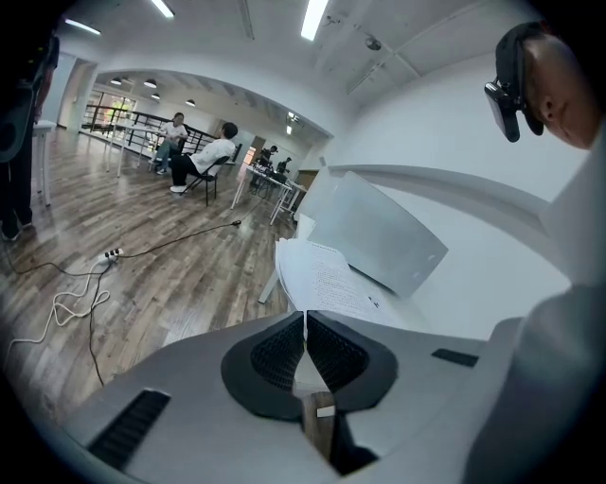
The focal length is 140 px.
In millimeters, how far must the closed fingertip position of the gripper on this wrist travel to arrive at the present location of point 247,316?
1013

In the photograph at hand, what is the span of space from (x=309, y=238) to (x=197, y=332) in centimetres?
84.1

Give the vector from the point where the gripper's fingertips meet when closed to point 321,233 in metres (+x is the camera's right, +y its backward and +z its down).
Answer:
(0.051, -0.327, -0.078)

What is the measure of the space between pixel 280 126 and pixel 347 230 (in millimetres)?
5256

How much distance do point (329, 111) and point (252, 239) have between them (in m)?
2.86

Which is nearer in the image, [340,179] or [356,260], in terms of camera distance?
[356,260]

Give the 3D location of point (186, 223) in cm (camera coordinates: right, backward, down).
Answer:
(-127.5, -132.1, -19.3)

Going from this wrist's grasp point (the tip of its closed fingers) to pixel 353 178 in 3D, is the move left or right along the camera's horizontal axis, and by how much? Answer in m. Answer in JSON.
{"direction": "right", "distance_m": 0.136}

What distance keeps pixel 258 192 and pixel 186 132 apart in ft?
7.45

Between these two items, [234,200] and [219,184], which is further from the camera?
[219,184]

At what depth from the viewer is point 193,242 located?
3.888 feet

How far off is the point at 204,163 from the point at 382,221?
217.2 cm

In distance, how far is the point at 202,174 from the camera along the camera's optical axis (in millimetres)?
1638

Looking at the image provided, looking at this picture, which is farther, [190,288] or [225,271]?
[225,271]

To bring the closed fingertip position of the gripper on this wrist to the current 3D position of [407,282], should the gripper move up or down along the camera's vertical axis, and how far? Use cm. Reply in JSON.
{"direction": "down", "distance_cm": 9.5}

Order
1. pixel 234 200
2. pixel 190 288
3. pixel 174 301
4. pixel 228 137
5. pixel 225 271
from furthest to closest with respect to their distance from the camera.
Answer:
pixel 234 200
pixel 228 137
pixel 225 271
pixel 190 288
pixel 174 301

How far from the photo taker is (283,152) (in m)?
4.42

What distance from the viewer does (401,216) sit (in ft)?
1.24

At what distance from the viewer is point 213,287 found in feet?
3.09

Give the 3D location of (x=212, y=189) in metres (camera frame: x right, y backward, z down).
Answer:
(-1.736, -2.435, -1.002)

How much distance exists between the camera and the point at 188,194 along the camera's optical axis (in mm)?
1834

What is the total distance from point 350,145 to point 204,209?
2459 millimetres

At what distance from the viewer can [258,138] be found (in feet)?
13.51

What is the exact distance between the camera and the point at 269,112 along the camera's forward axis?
3707mm

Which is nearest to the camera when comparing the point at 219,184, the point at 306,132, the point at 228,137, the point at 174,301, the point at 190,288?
the point at 174,301

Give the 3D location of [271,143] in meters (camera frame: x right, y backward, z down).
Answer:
(-1.043, -4.235, -3.306)

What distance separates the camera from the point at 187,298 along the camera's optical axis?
76.0cm
